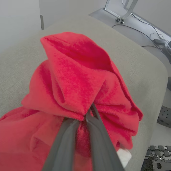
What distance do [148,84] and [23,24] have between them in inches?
22.72

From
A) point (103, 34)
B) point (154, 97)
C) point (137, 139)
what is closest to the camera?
point (137, 139)

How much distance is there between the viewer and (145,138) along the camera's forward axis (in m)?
0.311

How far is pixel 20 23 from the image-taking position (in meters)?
0.491

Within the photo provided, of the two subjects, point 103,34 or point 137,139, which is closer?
point 137,139

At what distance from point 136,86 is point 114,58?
0.131 meters

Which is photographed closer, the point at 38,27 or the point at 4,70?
the point at 4,70

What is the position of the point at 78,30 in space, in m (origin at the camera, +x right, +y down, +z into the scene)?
(-0.031, -0.238, 0.494)

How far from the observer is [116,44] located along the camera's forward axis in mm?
491

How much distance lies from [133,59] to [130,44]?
0.095 m

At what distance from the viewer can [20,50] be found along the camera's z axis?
14.23 inches

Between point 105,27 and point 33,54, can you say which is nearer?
point 33,54

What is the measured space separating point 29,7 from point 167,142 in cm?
102.6

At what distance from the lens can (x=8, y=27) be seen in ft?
1.497

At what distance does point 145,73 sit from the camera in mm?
436

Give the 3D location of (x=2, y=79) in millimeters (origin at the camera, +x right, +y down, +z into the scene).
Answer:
(-211, -16, 291)

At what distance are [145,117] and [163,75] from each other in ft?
0.734

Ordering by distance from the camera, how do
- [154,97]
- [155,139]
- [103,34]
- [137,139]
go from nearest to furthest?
[137,139] < [154,97] < [103,34] < [155,139]

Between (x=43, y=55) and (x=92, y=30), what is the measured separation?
0.274 metres

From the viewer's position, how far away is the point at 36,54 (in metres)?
0.358

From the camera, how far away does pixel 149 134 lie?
12.65 inches

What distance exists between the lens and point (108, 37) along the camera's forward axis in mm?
509

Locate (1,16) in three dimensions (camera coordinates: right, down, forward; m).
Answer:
(-0.311, -0.254, 0.406)
